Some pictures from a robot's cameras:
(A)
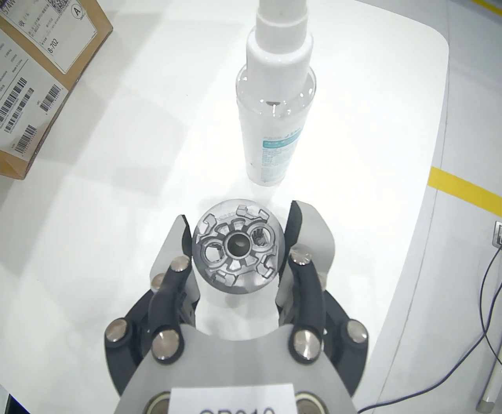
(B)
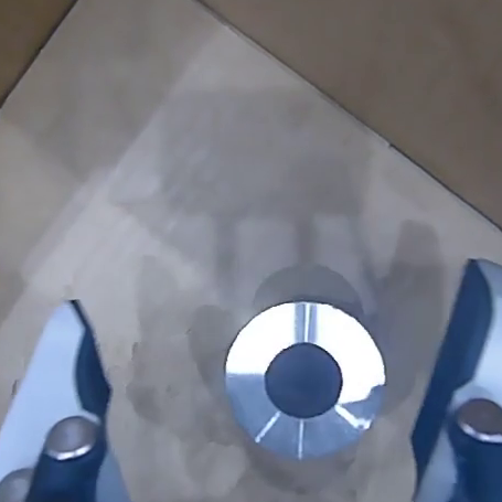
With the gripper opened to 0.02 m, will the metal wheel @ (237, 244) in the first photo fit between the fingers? no
